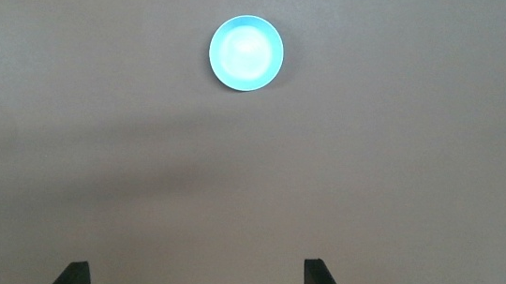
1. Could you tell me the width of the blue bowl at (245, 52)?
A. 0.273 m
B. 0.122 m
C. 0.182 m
B
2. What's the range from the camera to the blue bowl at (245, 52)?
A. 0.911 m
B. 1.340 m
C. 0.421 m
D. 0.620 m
D
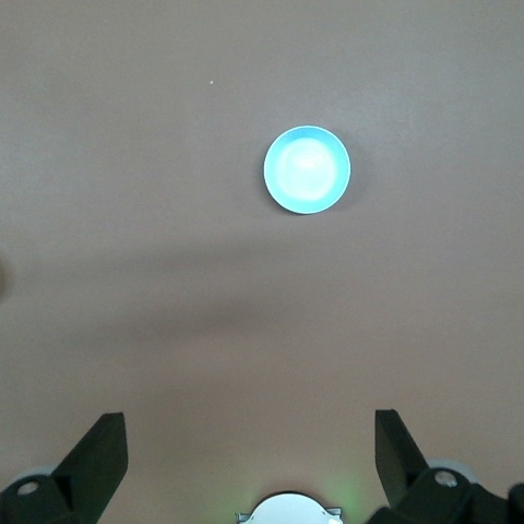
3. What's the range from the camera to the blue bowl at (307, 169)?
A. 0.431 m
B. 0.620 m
B
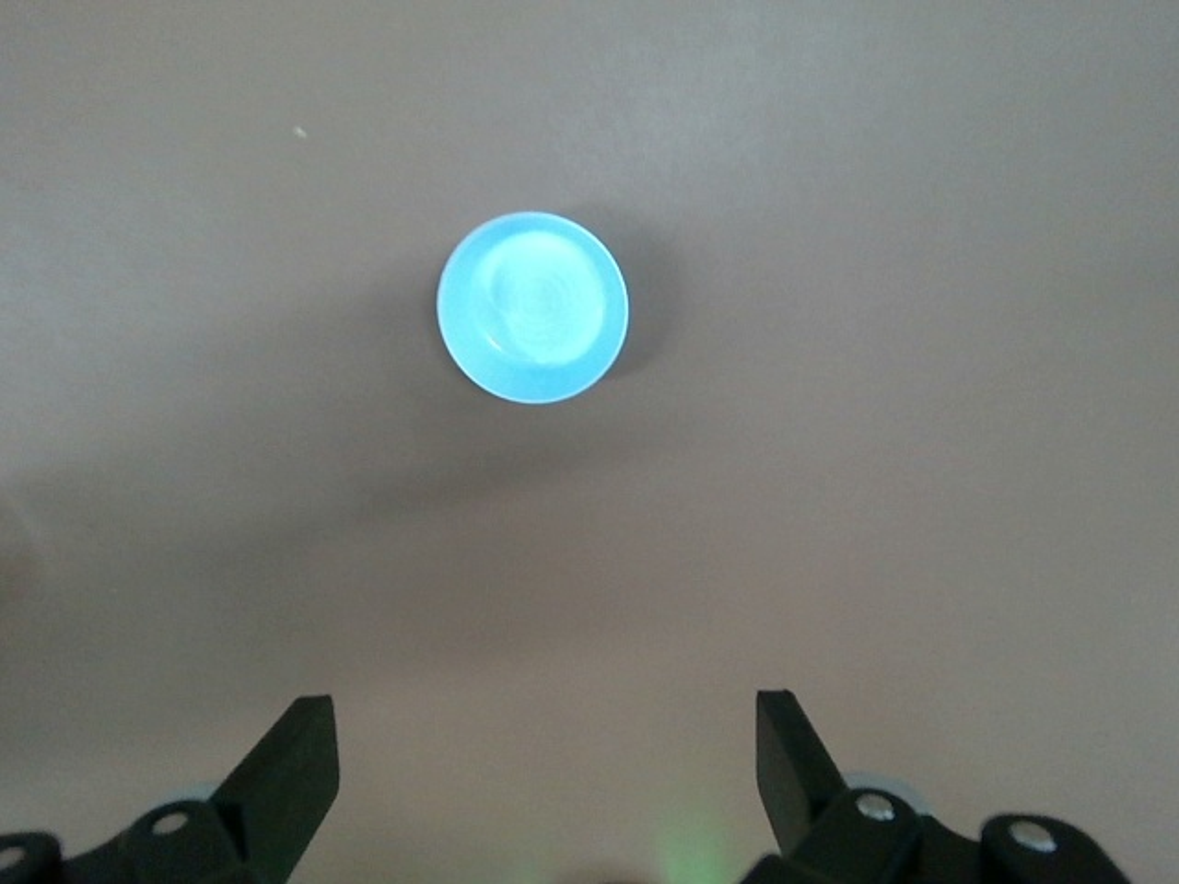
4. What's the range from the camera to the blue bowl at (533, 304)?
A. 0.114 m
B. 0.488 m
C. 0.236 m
B
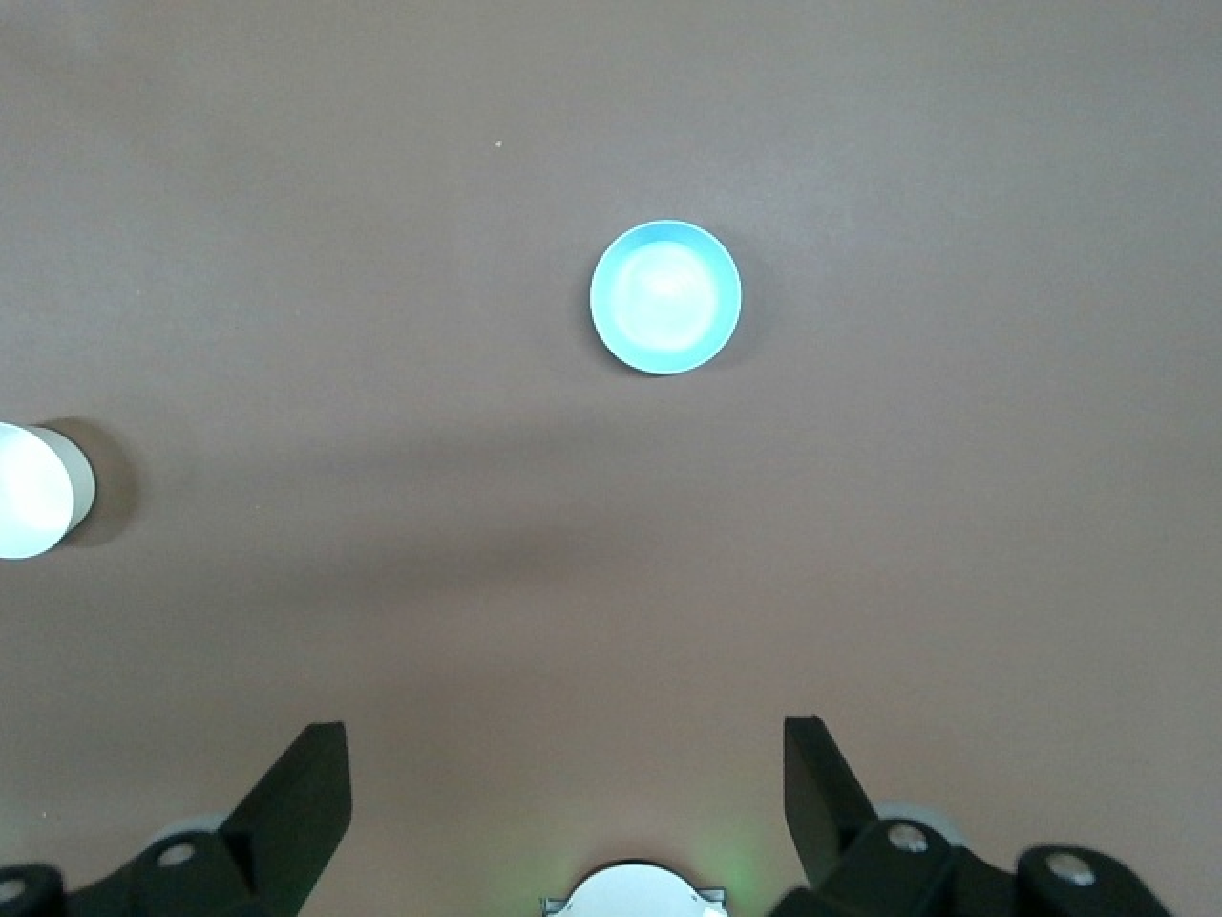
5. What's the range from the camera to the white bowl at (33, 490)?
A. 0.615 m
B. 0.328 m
A
